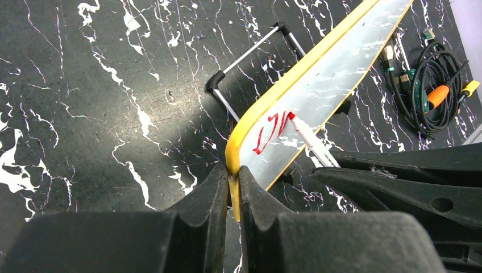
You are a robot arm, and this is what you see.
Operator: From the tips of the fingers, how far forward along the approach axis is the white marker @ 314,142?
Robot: 0.022 m
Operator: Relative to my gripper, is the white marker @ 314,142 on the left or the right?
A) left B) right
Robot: B
